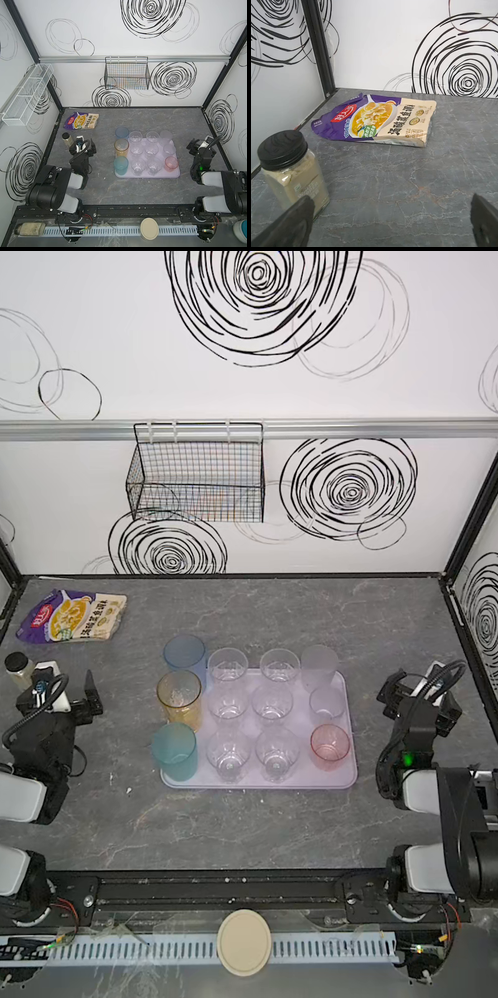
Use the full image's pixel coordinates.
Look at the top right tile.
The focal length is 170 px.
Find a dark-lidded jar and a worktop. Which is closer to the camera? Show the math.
Dark-lidded jar: at (291, 170), depth ≈ 16.9 cm
Worktop: at (466, 161), depth ≈ 28.3 cm
Compare the depths: 16.9 < 28.3
Closer to the camera: dark-lidded jar
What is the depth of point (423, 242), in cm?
19.1
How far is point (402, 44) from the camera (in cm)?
49.1
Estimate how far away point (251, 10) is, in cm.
31.9
